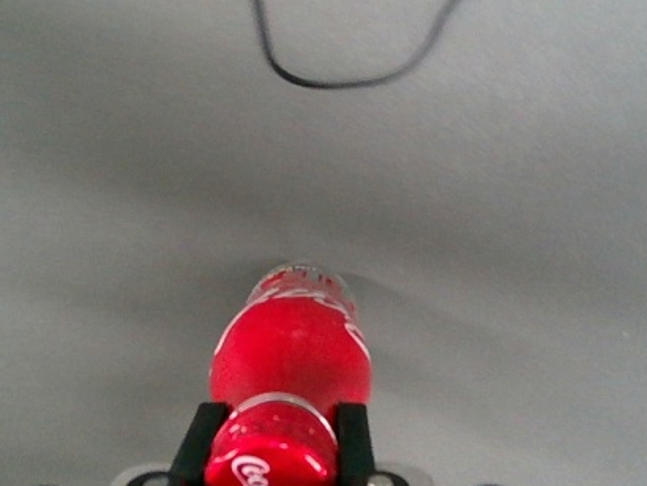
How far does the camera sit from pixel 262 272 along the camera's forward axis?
32.1 cm

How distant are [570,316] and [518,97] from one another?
0.394 ft

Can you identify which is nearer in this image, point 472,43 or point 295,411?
point 295,411

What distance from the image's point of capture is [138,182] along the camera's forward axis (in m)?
0.317

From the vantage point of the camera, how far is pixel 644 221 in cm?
32.6

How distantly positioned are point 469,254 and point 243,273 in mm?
120

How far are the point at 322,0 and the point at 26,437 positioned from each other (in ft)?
0.918

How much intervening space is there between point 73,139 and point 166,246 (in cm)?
7.4

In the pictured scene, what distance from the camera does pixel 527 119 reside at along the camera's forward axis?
32.0cm

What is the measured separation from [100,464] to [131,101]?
19.4cm

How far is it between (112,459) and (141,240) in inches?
4.67

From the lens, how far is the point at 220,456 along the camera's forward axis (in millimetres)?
120

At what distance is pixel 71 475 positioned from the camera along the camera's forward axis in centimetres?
32.4

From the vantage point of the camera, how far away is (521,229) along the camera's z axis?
32.4 centimetres

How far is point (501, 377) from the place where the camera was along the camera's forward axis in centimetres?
32.8

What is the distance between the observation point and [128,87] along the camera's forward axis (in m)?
0.314

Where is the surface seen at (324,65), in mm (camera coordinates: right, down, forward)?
(0, -93, 316)

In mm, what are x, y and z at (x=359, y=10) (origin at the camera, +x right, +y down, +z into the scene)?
(18, -121, 314)

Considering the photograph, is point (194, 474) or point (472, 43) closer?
point (194, 474)

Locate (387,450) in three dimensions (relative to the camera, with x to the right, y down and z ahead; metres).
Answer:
(0.034, 0.111, 0.329)

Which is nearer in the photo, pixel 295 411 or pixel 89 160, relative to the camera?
pixel 295 411
